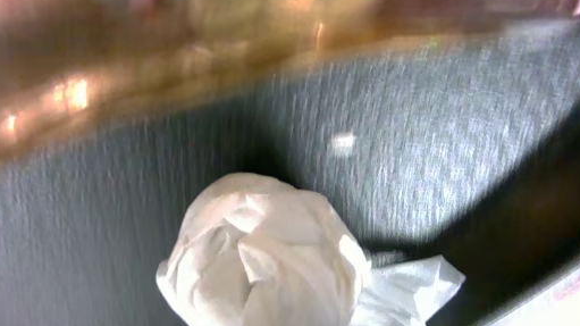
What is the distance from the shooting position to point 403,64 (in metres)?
0.08

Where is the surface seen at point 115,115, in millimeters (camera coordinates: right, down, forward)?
(-38, -10, 81)

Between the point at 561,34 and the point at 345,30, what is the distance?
49 mm

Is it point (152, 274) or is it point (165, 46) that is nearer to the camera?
point (165, 46)

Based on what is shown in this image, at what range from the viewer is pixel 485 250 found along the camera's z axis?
0.10m

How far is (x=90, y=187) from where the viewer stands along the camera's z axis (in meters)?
0.09

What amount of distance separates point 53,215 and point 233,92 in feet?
0.18

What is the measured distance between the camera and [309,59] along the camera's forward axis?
3.07 inches

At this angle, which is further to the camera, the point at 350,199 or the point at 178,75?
the point at 350,199

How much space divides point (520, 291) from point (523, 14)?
6.6cm

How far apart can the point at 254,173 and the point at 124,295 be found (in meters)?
0.06

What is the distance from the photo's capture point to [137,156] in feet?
0.28

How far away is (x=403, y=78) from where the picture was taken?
82 millimetres

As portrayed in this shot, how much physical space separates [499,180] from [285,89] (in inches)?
2.49

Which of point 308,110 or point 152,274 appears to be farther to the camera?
point 152,274

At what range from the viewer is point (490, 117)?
0.09m

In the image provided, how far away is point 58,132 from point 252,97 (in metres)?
0.04

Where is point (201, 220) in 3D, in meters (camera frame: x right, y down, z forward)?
(-0.021, 0.014, 0.090)

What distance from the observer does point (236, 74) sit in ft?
0.26

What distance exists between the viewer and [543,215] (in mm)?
91

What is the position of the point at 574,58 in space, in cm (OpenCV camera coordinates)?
(6.6, -2.4, 8.3)
